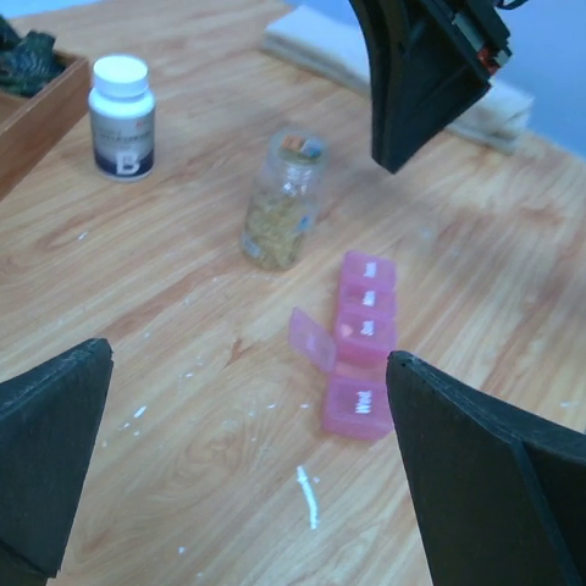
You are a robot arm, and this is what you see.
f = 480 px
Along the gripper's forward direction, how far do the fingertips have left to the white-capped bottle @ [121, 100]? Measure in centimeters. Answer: 25cm
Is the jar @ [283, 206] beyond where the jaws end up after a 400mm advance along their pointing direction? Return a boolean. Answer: false
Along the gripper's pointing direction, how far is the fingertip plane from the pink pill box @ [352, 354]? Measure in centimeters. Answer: 9cm
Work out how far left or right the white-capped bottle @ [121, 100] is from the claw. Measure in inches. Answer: left by 4in
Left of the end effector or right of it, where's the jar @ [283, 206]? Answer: right
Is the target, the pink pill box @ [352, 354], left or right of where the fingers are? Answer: right
